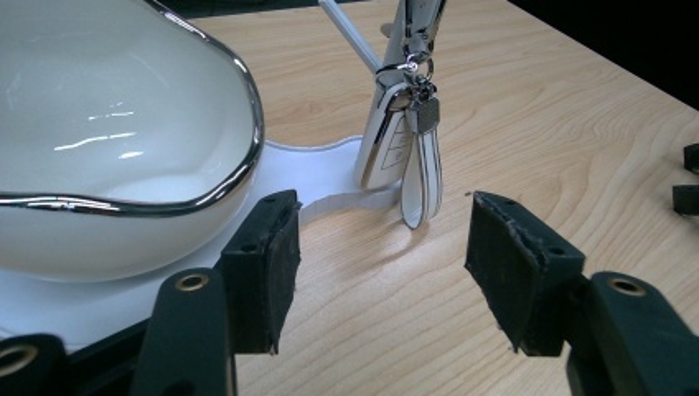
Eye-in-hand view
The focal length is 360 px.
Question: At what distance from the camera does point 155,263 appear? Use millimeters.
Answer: ~151 millimeters.

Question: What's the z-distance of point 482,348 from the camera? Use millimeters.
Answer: ~196 millimeters.

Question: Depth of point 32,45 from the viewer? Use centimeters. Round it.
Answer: ~17 centimeters.

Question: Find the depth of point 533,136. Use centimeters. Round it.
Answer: ~33 centimeters.

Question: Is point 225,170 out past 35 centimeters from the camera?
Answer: No.

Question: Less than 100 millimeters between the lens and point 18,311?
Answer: No.

